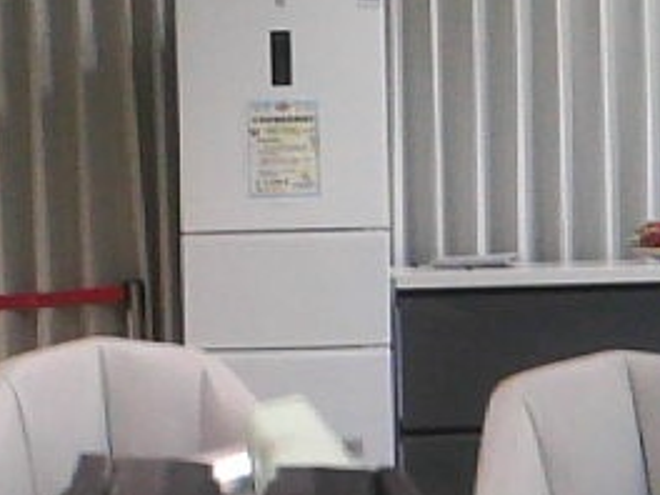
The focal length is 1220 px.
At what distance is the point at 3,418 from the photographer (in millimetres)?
1675

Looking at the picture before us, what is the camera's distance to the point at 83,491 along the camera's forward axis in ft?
0.341

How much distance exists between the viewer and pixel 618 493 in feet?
4.827

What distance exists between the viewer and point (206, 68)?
3351mm

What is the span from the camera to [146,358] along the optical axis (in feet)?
6.023

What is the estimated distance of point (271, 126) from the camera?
337.0cm
